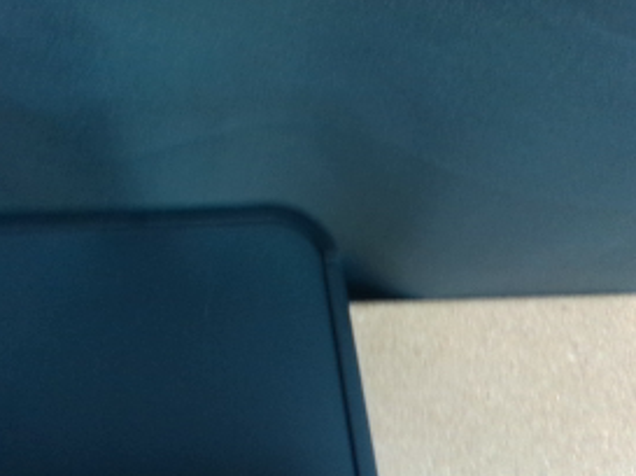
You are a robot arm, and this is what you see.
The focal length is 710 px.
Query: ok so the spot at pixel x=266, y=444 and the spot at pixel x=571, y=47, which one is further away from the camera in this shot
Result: spot at pixel x=571, y=47
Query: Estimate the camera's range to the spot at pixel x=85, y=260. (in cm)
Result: 19
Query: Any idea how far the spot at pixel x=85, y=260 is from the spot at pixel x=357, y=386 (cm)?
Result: 8
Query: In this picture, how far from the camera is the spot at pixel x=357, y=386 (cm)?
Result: 19
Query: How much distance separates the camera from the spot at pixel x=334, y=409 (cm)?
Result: 18
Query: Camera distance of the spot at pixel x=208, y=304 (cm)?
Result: 19
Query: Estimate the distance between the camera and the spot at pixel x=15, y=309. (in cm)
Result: 18
